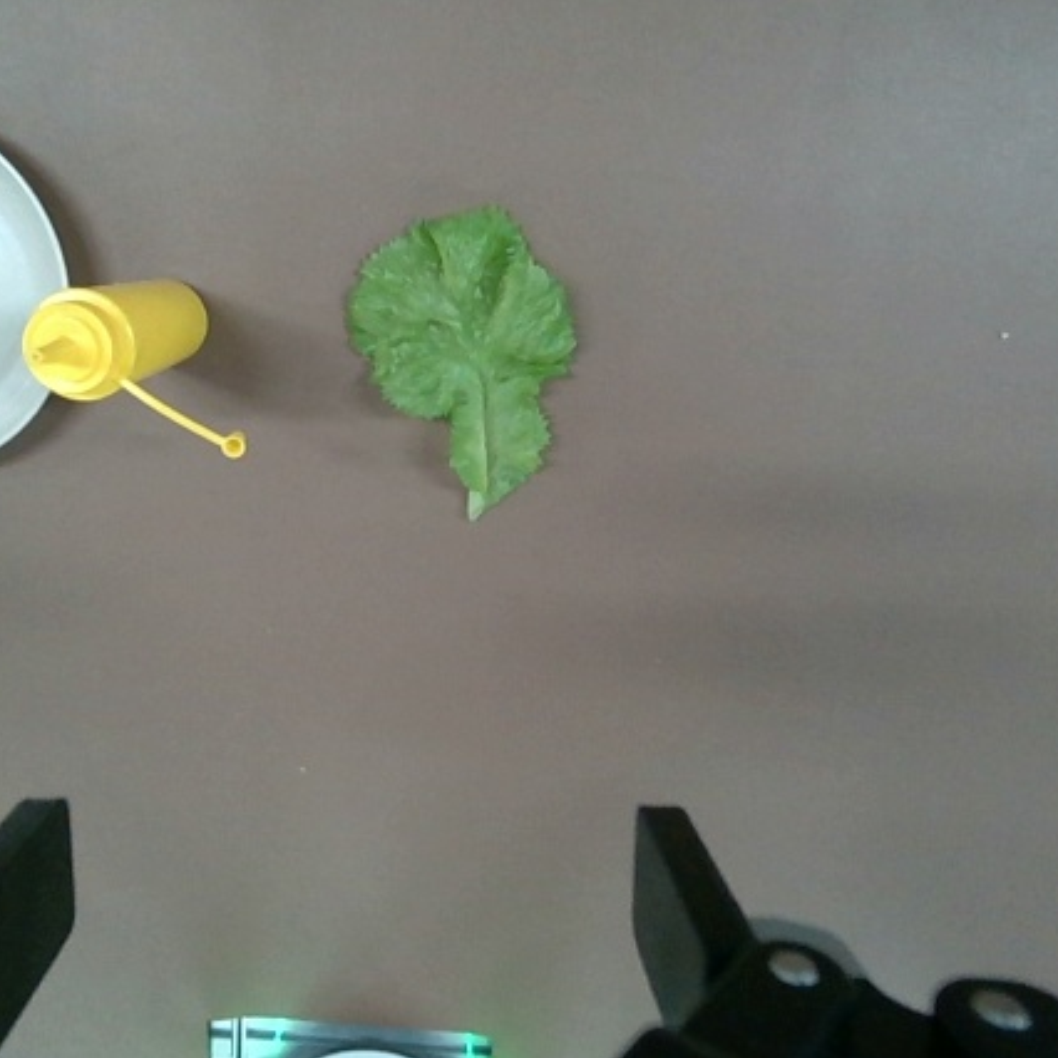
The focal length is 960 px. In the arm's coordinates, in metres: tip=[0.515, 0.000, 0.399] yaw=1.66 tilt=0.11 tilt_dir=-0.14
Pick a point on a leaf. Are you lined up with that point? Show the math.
Leaf: at (460, 324)
Spot straight below the gripper: (416, 428)
Offset right in the picture: about 0.026 m
Offset up in the picture: about 0.061 m
Picture right, in the arm's axes = (cos(yaw), sin(yaw)) = (cos(1.66), sin(1.66)) = (-0.089, 0.996)
Picture up, in the arm's axes = (-sin(yaw), cos(yaw)) = (-0.996, -0.089)
Move = offset right * picture right + offset up * picture up = 0.026 * (-0.089, 0.996) + 0.061 * (-0.996, -0.089) = (-0.063, 0.020) m
Target = tip + move = (0.515, 0.000) + (-0.063, 0.020) = (0.452, 0.020) m
Length of the move = sqrt((-0.063)^2 + 0.020^2) = 0.066 m
Lined up (within 0.02 m)? 0.066 >= 0.02, so no
